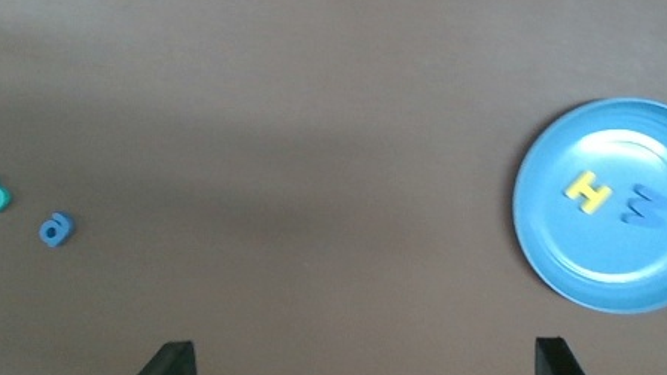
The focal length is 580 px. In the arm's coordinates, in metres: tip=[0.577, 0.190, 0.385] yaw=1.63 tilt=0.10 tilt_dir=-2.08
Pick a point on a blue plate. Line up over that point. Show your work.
Blue plate: at (626, 188)
Where the gripper would land: (424, 174)
Gap right in the image ≈ 0.187 m
Gap up in the image ≈ -0.014 m
Image right, in the arm's axes = (cos(yaw), sin(yaw)) = (cos(1.63), sin(1.63)) = (-0.059, 0.998)
Image up, in the arm's axes = (-sin(yaw), cos(yaw)) = (-0.998, -0.059)
Move = gap right × image right + gap up × image up = 0.187 × (-0.059, 0.998) + (-0.014) × (-0.998, -0.059) = (0.003, 0.187) m
Goal = tip + move = (0.577, 0.190) + (0.003, 0.187) = (0.580, 0.377) m
Distance to move = √(0.003² + 0.187²) = 0.187 m
Lined up before the move (within 0.02 m)? 0.187 ≥ 0.02, so no
